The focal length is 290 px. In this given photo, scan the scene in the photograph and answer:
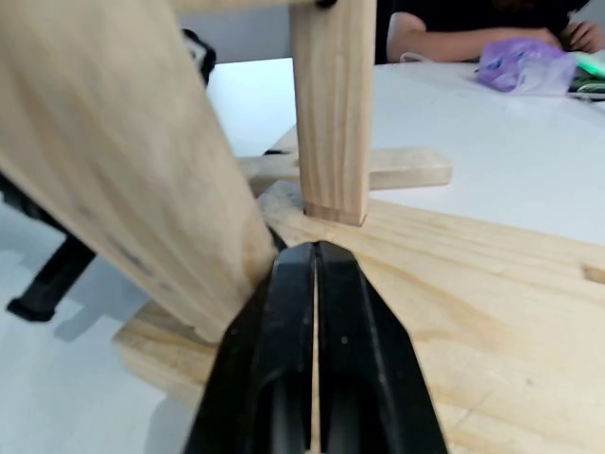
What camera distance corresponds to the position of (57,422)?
0.341 ft

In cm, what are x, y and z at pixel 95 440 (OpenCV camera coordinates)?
(-7.4, 7.0, 10.0)

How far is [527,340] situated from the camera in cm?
11.9

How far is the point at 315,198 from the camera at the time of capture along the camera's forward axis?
0.547 feet

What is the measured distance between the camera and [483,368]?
0.110 m

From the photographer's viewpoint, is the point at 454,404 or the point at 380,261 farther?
the point at 380,261

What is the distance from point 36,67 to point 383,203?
0.163 meters

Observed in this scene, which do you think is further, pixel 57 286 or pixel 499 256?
pixel 499 256

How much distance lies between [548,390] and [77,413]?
0.578 ft

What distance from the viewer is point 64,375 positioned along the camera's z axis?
0.384ft

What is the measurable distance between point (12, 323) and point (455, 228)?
0.767 ft

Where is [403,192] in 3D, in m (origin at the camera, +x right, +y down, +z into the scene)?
(0.077, -0.038, 0.229)

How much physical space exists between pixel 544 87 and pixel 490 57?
4.43 inches

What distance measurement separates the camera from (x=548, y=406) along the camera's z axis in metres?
0.102

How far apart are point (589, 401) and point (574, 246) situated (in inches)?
3.53

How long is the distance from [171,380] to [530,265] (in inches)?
6.91

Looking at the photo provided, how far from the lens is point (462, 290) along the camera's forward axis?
136 millimetres

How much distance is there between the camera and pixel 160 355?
114 millimetres

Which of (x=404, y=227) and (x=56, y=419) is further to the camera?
(x=404, y=227)

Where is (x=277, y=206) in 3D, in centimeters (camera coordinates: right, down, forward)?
(-1.8, -2.1, 17.7)

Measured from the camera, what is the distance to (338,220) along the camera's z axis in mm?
171
